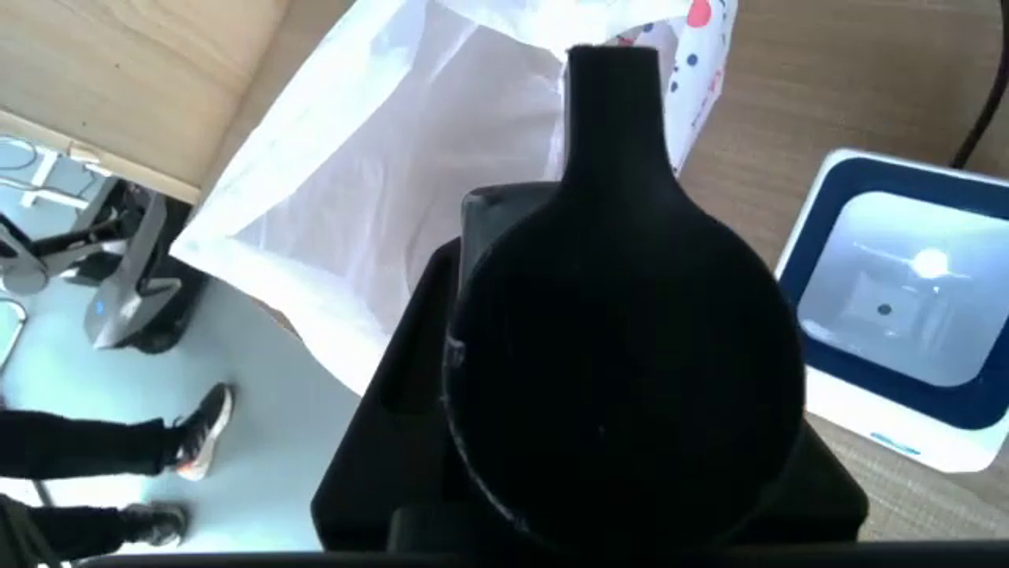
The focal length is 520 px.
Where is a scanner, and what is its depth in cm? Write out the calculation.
Location: (901, 330)
Opposite edges: (892, 158), (892, 450)
Size in pixels = 450 − 158 = 292 px
Actual size ≈ 11.7 cm
Distance from the camera = focal length × actual size ÷ size in pixels = 520 × 11.7 ÷ 292 = 20.8 cm
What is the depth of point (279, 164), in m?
0.280
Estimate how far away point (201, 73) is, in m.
0.545
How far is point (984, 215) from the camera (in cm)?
19.1
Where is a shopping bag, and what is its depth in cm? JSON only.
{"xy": [393, 188], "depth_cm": 39.4}
